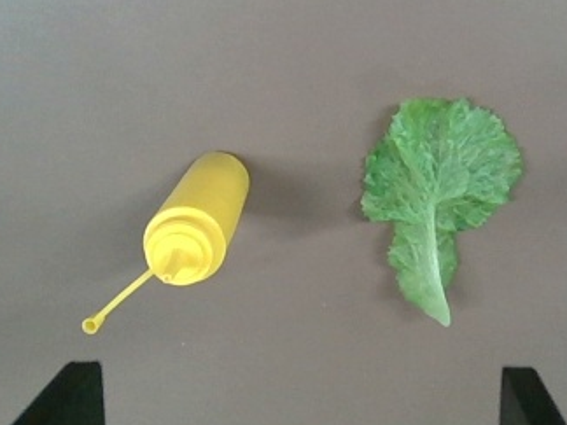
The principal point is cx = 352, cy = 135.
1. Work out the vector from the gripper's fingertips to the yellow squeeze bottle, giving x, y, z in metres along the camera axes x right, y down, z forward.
(-0.081, -0.003, 0.209)
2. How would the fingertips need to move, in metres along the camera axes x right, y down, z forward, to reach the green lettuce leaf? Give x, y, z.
(0.079, -0.035, 0.345)
